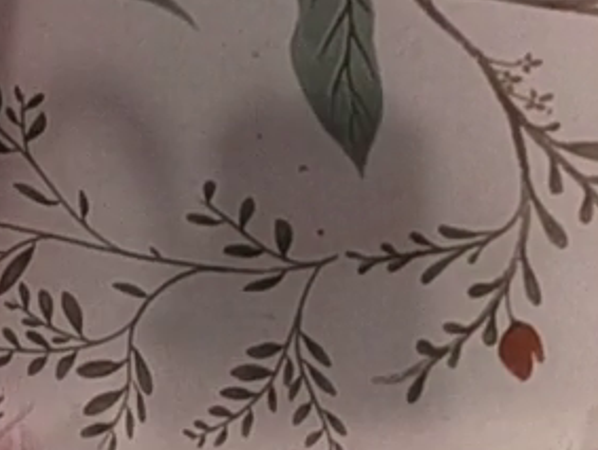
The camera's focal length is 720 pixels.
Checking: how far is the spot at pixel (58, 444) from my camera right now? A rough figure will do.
13 centimeters, roughly.

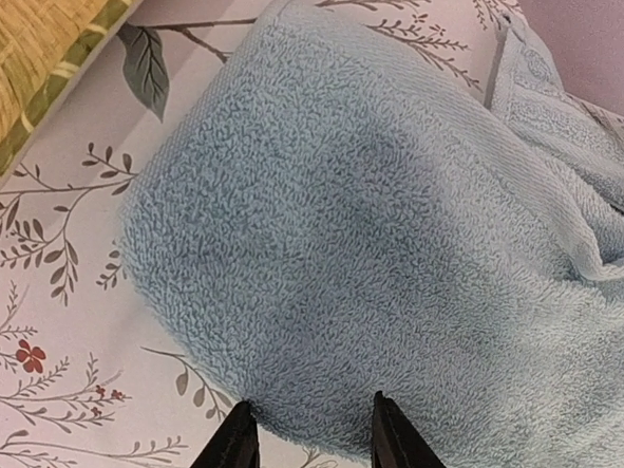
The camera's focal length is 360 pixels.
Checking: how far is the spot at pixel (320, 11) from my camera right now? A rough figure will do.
10 centimeters, roughly.

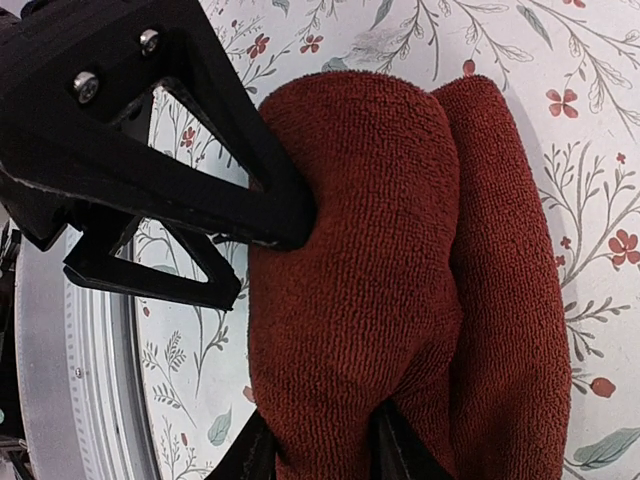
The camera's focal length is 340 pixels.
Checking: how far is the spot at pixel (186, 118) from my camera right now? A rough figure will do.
22 centimeters, roughly.

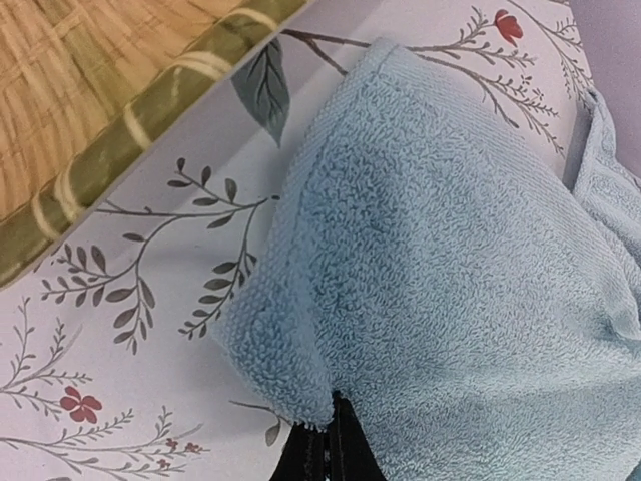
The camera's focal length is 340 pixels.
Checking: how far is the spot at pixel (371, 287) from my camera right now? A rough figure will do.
9 centimeters, roughly.

